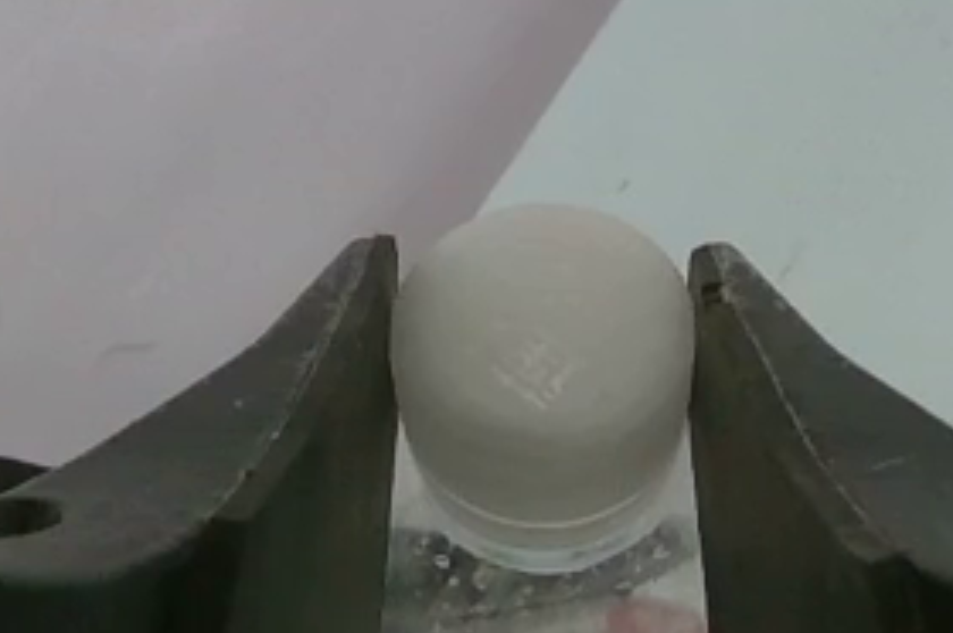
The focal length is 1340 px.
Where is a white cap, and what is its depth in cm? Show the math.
Pixel: (546, 318)
Endpoints: (542, 205), (542, 566)
Apparent span = 566 - 205 = 361 px
Real span ~ 4.1 cm
Depth = focal length * real span / apparent span = 1340 * 4.1 / 361 = 15.2 cm
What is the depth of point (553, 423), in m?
0.14
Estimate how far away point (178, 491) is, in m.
0.08
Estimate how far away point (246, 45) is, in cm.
80.8
